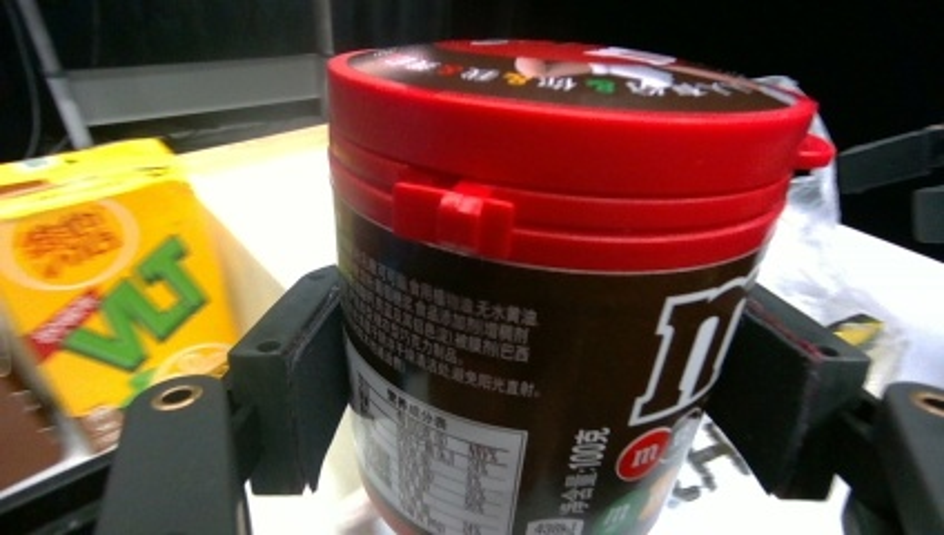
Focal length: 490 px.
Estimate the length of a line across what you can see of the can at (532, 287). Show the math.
True size ≈ 5.2 cm
Opposite edges: (343, 287), (746, 287)
Apparent size = 746 - 343 = 403 px
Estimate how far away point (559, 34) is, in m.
1.29
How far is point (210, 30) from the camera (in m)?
1.62
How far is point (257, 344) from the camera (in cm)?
6.6
